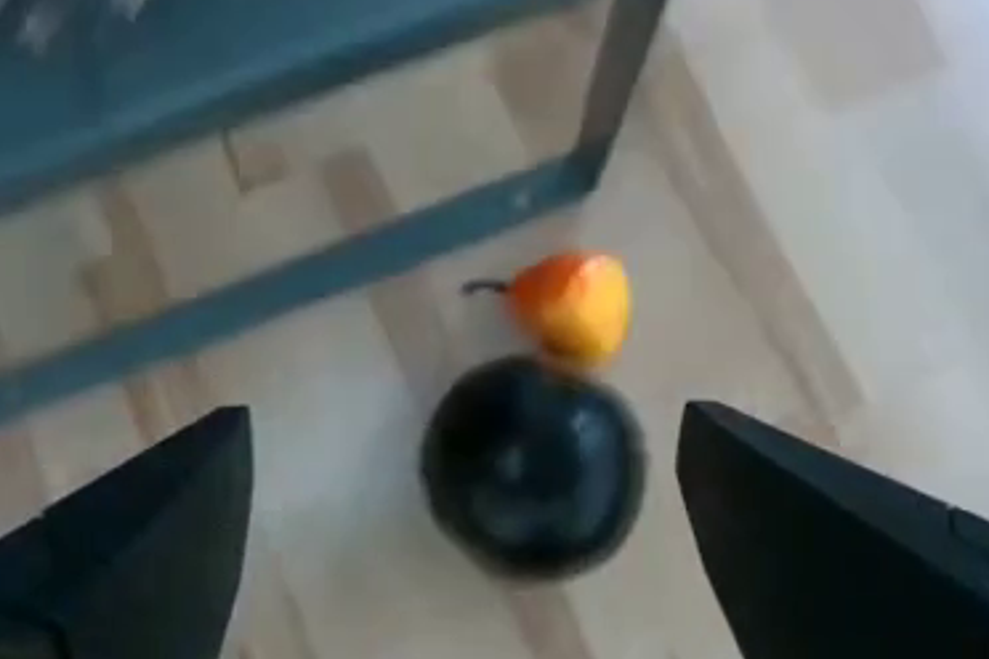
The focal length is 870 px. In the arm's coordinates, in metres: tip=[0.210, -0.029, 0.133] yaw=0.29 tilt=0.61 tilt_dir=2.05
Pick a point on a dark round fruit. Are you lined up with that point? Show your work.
Dark round fruit: at (530, 463)
Going straight down, the gripper lands at: (508, 482)
Offset right in the picture ~ 0.006 m
Offset up in the picture ~ 0.005 m
Picture right, in the arm's axes = (cos(yaw), sin(yaw)) = (cos(0.29), sin(0.29)) = (0.958, 0.286)
Picture up, in the arm's axes = (-sin(yaw), cos(yaw)) = (-0.286, 0.958)
Move = offset right * picture right + offset up * picture up = 0.006 * (0.958, 0.286) + 0.005 * (-0.286, 0.958) = (0.004, 0.007) m
Target = tip + move = (0.210, -0.029) + (0.004, 0.007) = (0.214, -0.022) m
Distance to move = sqrt(0.004**2 + 0.007**2) = 0.008 m
Lined up (within 0.02 m)? 0.008 < 0.02, so yes
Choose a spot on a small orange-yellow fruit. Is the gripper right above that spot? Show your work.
Small orange-yellow fruit: at (570, 306)
Going straight down, the gripper lands at: (508, 482)
Offset right in the picture ~ 0.018 m
Offset up in the picture ~ 0.046 m
Picture right, in the arm's axes = (cos(yaw), sin(yaw)) = (cos(0.29), sin(0.29)) = (0.958, 0.286)
Picture up, in the arm's axes = (-sin(yaw), cos(yaw)) = (-0.286, 0.958)
Move = offset right * picture right + offset up * picture up = 0.018 * (0.958, 0.286) + 0.046 * (-0.286, 0.958) = (0.004, 0.049) m
Target = tip + move = (0.210, -0.029) + (0.004, 0.049) = (0.214, 0.020) m
Distance to move = sqrt(0.004**2 + 0.049**2) = 0.049 m
Lined up (within 0.02 m)? 0.049 >= 0.02, so no
